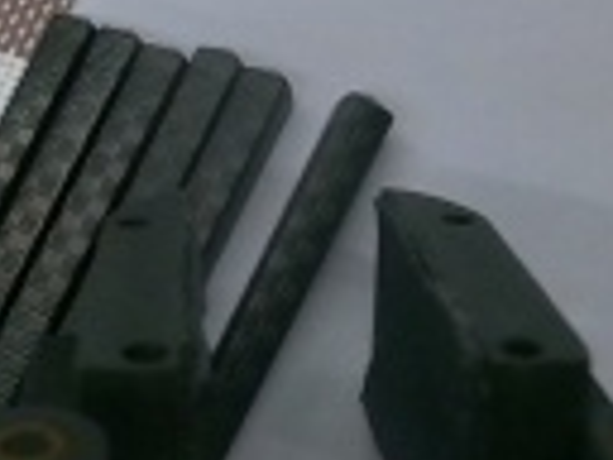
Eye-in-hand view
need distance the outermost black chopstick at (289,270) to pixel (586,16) 4.7 cm
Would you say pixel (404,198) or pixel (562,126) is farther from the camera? Pixel (562,126)
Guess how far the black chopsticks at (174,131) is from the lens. 12.0 cm
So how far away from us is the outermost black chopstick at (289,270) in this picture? 11.5 cm
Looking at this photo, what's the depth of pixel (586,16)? 12.7 cm
